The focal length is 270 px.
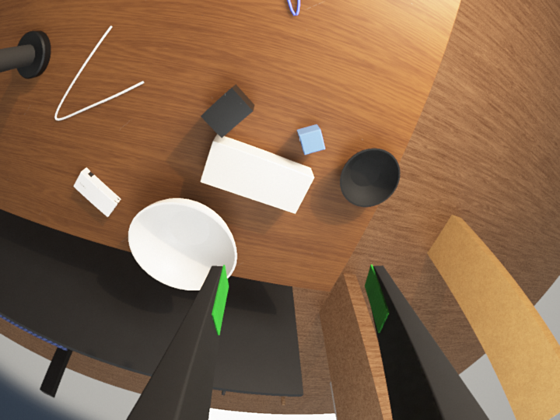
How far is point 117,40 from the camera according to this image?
1.012ft

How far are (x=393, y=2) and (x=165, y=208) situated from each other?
1.682ft

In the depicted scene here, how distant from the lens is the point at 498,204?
158.6cm

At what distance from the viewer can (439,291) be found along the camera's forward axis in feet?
6.723

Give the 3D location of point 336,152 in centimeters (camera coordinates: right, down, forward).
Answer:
(9.3, -9.4, 43.1)

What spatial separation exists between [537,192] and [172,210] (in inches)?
103.24

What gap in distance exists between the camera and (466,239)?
142.7 centimetres

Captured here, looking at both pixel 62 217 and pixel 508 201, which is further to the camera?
pixel 508 201

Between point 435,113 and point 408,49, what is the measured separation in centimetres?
114.6

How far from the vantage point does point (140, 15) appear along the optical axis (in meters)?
0.293

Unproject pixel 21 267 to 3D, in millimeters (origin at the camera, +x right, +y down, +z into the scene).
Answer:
(-851, 188, 585)

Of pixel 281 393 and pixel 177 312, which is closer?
pixel 281 393

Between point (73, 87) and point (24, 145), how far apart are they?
19.6 cm

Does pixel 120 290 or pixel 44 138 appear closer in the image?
pixel 44 138

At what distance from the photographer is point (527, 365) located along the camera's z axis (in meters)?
0.746

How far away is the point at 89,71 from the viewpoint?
1.073 ft

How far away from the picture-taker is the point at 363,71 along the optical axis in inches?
14.21
